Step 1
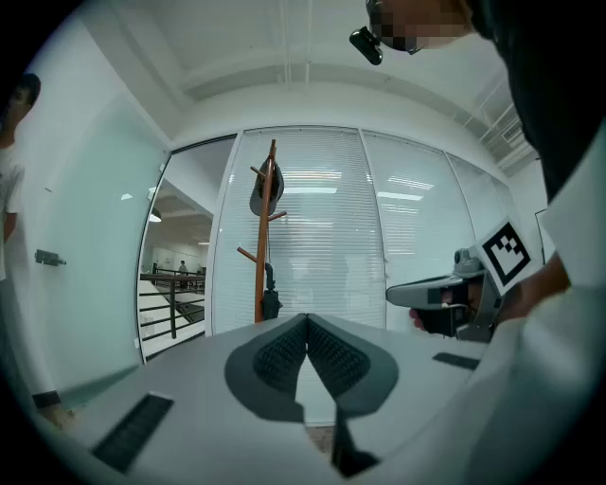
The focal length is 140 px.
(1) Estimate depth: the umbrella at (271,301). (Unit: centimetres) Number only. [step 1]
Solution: 47.1
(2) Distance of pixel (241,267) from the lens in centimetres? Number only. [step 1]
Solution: 81.7
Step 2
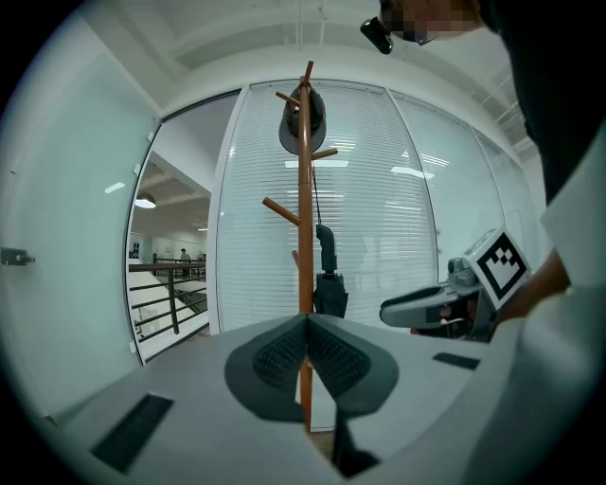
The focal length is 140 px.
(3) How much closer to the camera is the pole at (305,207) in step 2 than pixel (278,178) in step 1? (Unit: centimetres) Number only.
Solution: 30.4
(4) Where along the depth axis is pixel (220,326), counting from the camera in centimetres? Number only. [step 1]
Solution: 73.4
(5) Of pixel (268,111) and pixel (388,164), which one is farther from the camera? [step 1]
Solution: pixel (268,111)
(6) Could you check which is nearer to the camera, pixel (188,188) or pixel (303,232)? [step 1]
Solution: pixel (303,232)
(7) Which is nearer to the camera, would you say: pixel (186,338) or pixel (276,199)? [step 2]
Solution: pixel (276,199)
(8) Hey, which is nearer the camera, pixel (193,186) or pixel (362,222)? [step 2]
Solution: pixel (362,222)
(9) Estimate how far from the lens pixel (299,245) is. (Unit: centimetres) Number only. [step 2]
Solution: 30.1
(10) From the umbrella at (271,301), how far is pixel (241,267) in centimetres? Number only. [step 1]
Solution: 43.6
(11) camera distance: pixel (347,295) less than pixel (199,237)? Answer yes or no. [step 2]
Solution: yes
